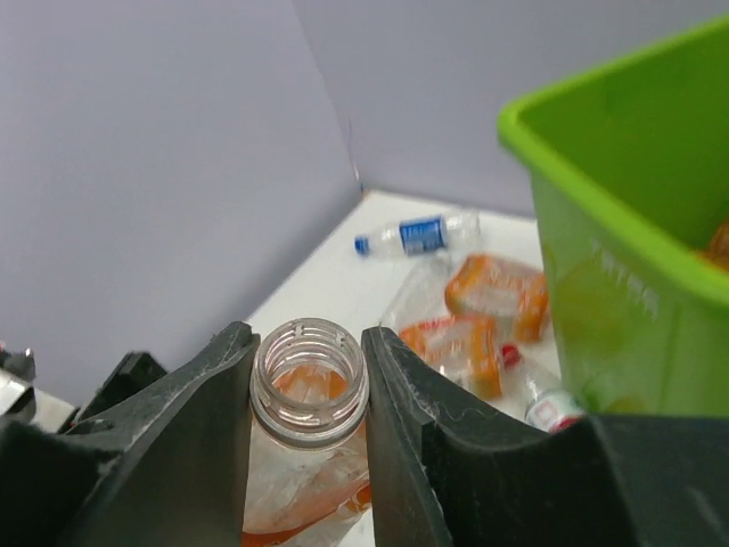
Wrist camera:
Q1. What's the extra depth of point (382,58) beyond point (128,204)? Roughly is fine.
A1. about 5 inches

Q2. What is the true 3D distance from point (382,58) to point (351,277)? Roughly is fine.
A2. about 15 inches

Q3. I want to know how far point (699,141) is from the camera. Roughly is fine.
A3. about 21 inches

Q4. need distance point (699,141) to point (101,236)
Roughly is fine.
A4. about 30 inches

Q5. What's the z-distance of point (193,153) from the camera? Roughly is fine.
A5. about 32 inches

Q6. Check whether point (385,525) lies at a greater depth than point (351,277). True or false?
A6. false

